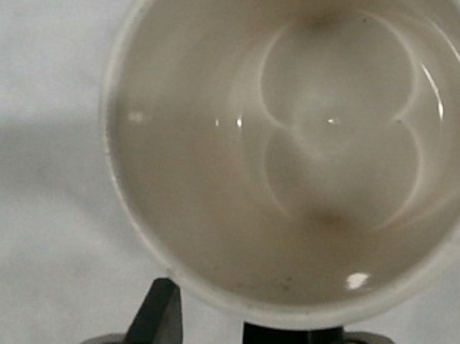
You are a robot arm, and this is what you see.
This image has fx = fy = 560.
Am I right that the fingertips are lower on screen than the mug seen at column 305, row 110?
yes

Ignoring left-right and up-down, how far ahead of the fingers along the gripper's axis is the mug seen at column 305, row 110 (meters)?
approx. 0.032 m

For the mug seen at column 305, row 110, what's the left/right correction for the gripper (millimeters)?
20 mm to the right

